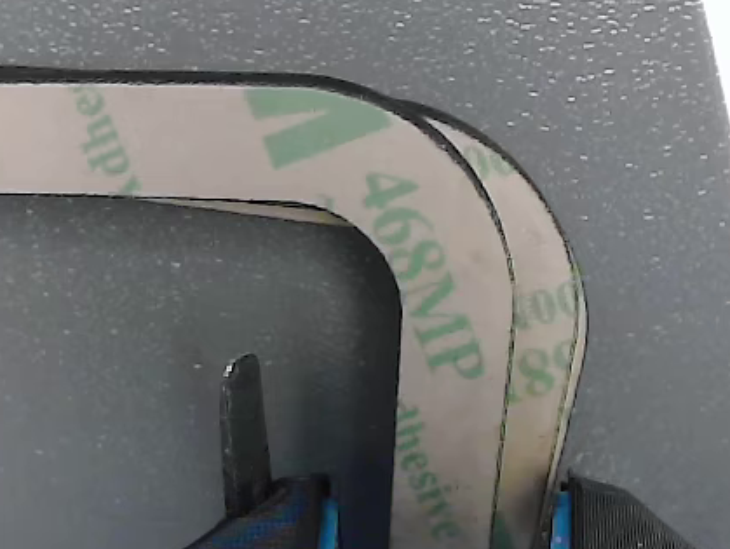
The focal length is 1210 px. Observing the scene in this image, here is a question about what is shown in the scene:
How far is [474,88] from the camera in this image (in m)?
0.129

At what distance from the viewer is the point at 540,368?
0.412ft

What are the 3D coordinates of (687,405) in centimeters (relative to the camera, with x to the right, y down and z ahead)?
(3.9, 1.6, 14.2)

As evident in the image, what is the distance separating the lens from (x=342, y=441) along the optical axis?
0.471ft

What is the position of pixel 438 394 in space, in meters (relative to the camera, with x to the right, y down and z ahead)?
(0.007, 0.012, 0.119)

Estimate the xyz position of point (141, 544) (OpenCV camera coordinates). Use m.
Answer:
(-0.029, 0.035, 0.150)

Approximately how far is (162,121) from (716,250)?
0.066m

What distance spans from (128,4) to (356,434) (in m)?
0.057

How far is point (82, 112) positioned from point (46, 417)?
0.161 feet

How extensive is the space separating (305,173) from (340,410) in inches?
1.57

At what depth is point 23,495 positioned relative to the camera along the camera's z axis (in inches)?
5.81

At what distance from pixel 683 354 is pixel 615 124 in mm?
30

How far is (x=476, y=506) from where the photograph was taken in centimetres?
12.4

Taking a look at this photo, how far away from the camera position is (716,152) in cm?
13.1

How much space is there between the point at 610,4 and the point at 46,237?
0.069 m

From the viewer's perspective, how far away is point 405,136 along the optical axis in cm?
11.0

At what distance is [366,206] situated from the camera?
0.113 metres

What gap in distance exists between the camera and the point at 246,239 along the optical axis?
0.444ft
